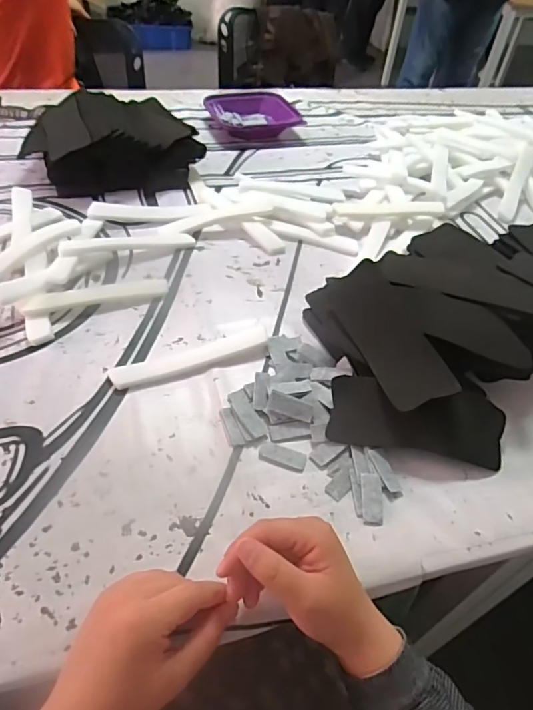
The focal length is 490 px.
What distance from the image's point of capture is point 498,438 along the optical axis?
519mm

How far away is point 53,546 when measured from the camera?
1.362ft

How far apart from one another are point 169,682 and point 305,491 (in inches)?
7.80

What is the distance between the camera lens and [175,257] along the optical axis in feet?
2.34

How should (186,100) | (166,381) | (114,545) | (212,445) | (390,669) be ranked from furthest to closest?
(186,100)
(166,381)
(212,445)
(114,545)
(390,669)

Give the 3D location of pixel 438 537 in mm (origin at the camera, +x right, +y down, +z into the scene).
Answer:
(159, 169, 450)

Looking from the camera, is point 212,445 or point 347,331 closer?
point 212,445

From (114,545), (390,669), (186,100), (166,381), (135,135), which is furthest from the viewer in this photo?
(186,100)

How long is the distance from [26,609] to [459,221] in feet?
2.79

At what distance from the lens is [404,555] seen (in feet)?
1.43

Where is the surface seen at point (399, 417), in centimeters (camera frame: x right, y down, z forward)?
(14.0, 6.6, 51.2)

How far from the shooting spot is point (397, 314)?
1.791 feet

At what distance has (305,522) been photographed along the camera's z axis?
35.9 cm

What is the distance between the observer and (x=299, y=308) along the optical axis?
0.66 m

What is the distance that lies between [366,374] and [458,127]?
0.80 m

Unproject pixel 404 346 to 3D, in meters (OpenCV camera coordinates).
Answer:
(0.149, -0.009, 0.530)

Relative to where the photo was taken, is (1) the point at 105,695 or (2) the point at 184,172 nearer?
(1) the point at 105,695

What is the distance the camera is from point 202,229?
2.537 ft

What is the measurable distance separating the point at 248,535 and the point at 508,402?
38.1 centimetres

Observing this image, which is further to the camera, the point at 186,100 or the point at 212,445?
the point at 186,100

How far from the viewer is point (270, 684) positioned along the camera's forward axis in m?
0.52

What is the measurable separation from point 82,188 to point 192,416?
49.7cm

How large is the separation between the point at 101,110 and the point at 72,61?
0.73 m
